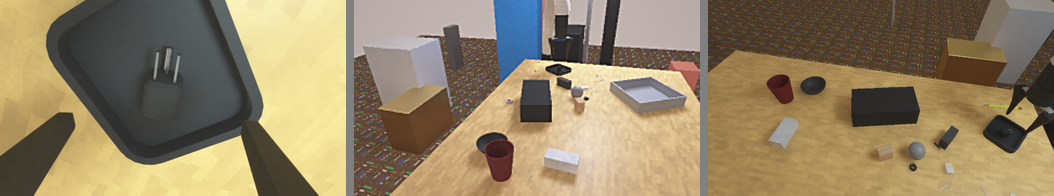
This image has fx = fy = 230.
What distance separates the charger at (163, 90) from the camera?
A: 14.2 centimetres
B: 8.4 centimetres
A
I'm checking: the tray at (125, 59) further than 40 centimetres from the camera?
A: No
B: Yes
A
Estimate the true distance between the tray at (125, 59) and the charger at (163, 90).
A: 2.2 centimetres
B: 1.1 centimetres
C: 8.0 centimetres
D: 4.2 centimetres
D
